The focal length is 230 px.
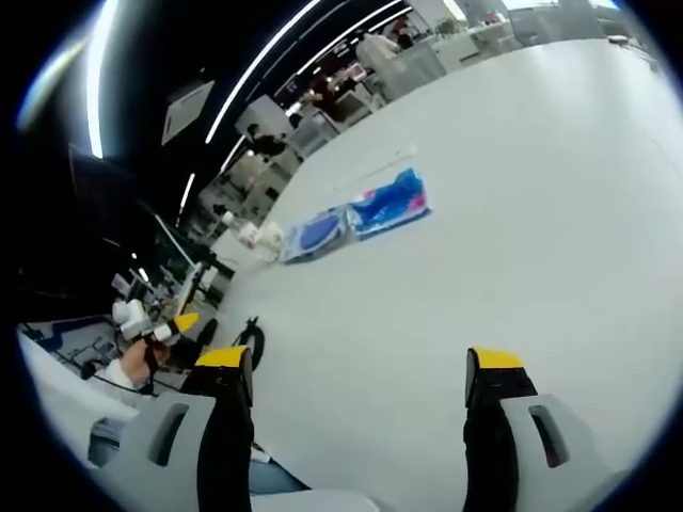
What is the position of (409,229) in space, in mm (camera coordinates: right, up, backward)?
(75, 27, -299)

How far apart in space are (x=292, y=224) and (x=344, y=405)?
531 mm

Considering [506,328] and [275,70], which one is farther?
[275,70]

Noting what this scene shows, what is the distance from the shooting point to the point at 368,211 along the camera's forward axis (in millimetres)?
362

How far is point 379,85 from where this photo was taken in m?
2.444

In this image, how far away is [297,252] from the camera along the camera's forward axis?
18.89 inches

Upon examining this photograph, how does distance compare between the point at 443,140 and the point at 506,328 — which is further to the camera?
the point at 443,140

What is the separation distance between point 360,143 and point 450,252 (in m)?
0.602

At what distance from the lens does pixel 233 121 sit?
430.1 centimetres

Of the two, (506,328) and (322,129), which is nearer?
(506,328)

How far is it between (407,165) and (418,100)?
43.6cm

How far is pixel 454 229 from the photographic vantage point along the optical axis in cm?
24.7

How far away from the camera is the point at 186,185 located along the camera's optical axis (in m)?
4.240

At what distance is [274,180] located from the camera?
4500 millimetres

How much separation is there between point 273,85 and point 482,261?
20.637 ft

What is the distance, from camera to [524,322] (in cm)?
13.7

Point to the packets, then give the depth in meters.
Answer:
[359,218], 0.372 meters

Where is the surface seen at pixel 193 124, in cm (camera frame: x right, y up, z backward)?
(-333.3, 261.0, -325.7)
